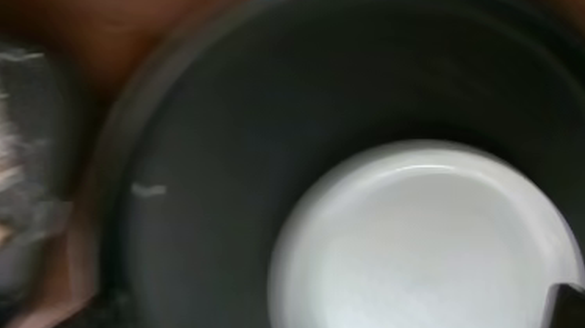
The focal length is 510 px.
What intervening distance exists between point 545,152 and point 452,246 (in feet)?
0.272

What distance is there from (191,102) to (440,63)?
6.11 inches

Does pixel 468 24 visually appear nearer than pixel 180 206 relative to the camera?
Yes

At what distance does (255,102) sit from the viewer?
317 millimetres

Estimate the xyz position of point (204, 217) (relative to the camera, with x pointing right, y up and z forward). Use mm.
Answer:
(-54, -33, 329)

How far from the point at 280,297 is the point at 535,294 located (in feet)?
0.536

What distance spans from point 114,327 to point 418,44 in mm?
258

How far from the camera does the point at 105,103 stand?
32.8 cm

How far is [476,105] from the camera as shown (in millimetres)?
304

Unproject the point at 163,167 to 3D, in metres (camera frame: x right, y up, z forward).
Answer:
(-0.079, -0.002, 0.326)

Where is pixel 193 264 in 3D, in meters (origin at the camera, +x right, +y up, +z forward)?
(-0.062, -0.063, 0.333)

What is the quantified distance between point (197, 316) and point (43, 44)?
196mm

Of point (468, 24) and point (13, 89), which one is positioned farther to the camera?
point (13, 89)

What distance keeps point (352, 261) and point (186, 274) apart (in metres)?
0.105

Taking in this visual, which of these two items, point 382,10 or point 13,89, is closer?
point 382,10

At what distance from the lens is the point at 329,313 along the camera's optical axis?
326 mm

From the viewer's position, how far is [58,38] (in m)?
0.325

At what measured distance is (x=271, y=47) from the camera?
1.021ft

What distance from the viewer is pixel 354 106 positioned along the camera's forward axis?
312 millimetres

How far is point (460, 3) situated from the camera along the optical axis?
0.297m

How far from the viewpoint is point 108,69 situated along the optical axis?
1.065 ft
